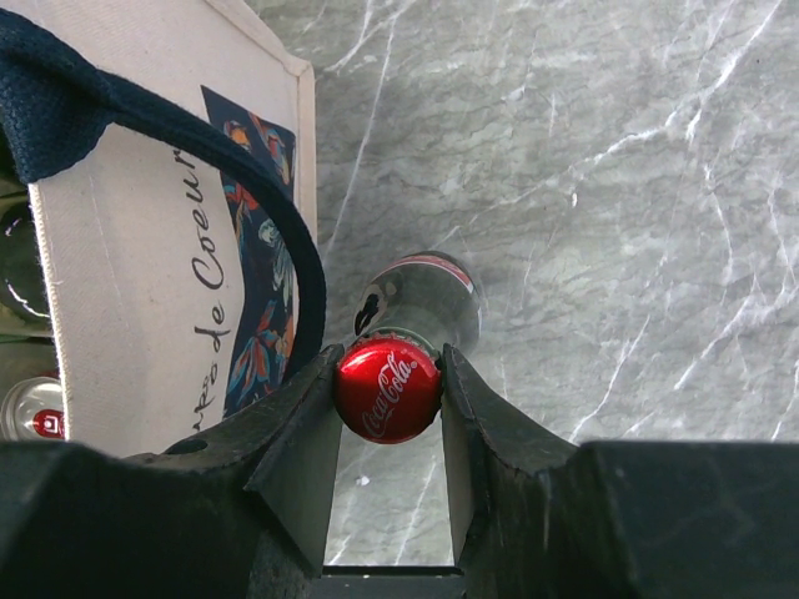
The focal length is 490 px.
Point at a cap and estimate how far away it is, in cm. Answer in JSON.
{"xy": [387, 396], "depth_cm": 12.4}
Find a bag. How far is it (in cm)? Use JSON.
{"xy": [170, 268], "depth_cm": 15.6}
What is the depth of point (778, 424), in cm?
35.2
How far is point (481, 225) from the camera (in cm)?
35.4
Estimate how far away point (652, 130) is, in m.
0.336
